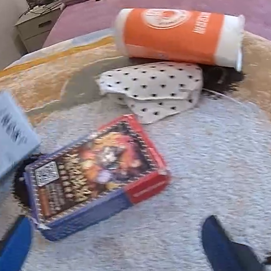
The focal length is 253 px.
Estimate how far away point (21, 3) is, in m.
1.89
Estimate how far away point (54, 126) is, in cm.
24.1
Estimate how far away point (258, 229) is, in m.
0.14
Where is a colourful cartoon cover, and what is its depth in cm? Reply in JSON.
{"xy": [97, 172], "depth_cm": 17.5}
